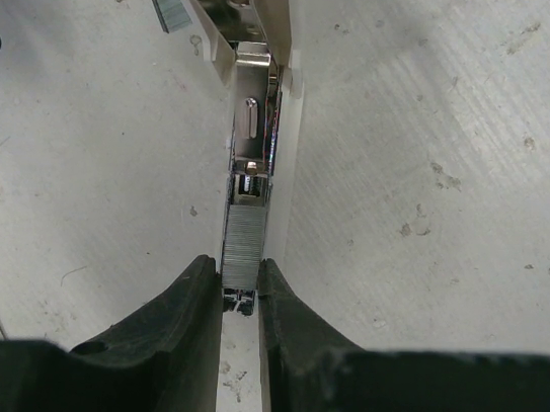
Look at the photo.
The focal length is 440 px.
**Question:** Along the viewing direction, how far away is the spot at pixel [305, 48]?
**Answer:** 17.6 cm

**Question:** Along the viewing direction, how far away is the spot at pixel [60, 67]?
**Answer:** 18.8 cm

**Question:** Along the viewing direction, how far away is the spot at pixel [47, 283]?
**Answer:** 20.8 cm

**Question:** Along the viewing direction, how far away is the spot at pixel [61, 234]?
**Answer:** 20.2 cm

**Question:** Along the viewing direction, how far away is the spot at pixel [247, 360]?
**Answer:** 20.5 cm

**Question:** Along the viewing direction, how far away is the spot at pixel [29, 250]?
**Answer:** 20.6 cm

